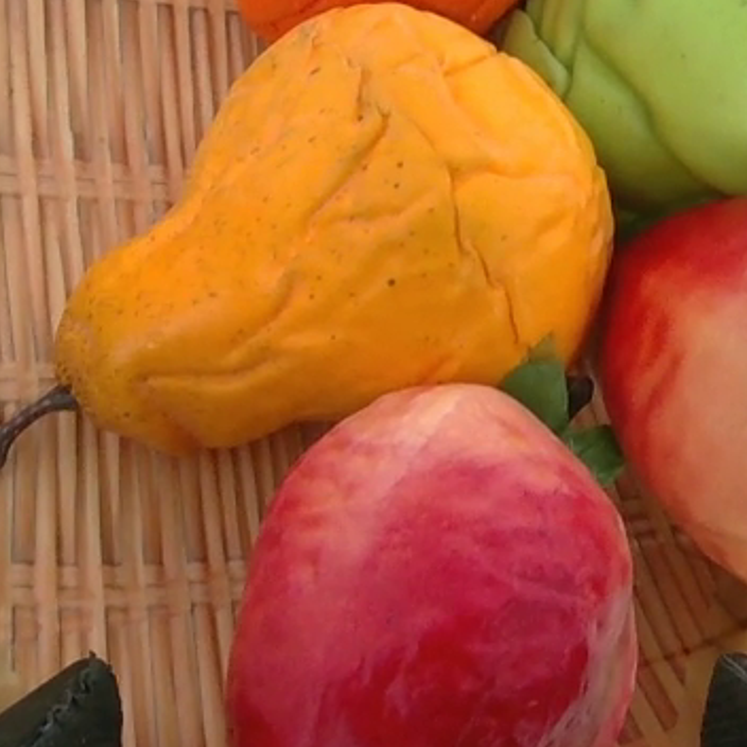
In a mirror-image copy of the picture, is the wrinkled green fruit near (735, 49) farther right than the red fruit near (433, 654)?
no
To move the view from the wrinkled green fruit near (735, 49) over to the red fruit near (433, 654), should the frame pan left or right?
left
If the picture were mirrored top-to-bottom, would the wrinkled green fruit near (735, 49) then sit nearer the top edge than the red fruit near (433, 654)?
no
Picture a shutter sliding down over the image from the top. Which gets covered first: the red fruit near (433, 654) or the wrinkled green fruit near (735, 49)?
the wrinkled green fruit
